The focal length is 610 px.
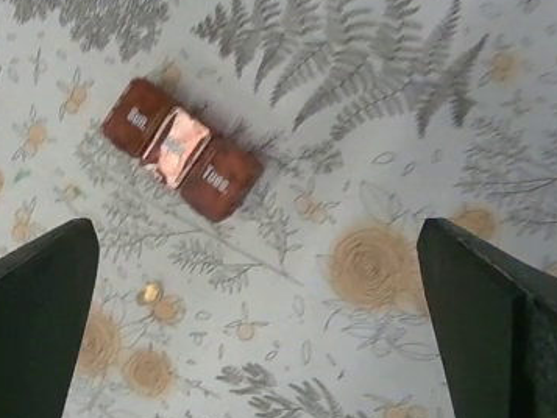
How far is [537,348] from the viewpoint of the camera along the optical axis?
91 mm

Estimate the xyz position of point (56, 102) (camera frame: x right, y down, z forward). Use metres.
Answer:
(-0.134, -0.065, 0.362)

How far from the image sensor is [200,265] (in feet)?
1.137

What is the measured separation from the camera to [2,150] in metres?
0.372

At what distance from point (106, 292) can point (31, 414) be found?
25.5cm

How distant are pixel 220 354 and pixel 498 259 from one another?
253 millimetres

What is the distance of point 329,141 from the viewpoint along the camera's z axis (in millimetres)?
327

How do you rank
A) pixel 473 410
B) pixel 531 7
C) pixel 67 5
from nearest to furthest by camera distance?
pixel 473 410, pixel 531 7, pixel 67 5

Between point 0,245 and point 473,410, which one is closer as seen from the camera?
point 473,410

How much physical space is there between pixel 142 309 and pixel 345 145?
14.9cm

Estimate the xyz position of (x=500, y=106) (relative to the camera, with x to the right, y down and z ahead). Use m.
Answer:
(0.111, -0.052, 0.306)

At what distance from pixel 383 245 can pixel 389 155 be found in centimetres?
4.7

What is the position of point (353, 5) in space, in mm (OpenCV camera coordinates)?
(40, -109, 320)

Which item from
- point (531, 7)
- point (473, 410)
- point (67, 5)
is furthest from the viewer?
point (67, 5)

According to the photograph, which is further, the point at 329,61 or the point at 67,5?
the point at 67,5

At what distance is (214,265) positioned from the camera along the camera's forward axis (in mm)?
345

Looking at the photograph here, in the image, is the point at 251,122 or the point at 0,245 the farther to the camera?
the point at 0,245

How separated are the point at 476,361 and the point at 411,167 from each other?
8.28 inches

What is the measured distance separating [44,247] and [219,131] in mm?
225

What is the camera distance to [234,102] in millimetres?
337

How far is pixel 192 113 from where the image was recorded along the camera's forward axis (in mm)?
343

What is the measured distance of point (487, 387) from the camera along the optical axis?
0.364ft

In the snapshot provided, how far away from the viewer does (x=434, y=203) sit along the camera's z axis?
1.037 feet
